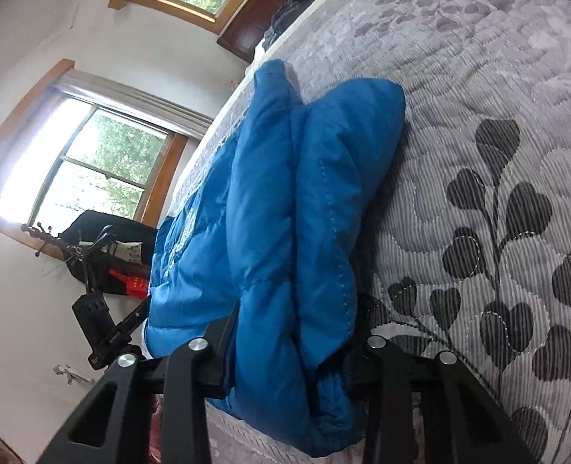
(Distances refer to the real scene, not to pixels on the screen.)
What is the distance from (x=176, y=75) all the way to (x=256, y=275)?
3111 millimetres

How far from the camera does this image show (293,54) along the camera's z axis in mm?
326

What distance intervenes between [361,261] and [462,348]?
68 millimetres

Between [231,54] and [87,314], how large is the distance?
3112 mm

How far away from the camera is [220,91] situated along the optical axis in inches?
103.31

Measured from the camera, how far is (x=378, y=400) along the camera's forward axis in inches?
2.14

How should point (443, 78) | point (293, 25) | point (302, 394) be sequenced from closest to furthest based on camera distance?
1. point (302, 394)
2. point (443, 78)
3. point (293, 25)

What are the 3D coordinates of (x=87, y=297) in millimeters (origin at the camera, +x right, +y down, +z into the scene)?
(-364, 119, 330)

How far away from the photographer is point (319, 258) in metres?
0.093

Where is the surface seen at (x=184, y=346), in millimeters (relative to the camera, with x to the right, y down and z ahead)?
(-36, 41, 76)

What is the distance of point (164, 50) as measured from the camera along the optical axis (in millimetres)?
2097

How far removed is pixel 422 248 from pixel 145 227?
1713 mm

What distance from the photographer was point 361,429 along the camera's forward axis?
0.076 meters

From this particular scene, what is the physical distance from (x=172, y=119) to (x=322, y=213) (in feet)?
8.034

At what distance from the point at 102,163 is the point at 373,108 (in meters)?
2.419

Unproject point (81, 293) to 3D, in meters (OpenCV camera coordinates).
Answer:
(-1.466, 0.435, 1.268)

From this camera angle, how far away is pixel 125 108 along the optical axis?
5.808 ft

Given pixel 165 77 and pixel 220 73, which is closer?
pixel 165 77

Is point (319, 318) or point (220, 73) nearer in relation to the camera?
point (319, 318)

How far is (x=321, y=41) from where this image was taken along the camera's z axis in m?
0.257

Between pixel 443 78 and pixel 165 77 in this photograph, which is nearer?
pixel 443 78

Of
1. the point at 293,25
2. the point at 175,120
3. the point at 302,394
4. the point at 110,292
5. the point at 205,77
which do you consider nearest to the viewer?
the point at 302,394

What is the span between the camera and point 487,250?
0.230ft
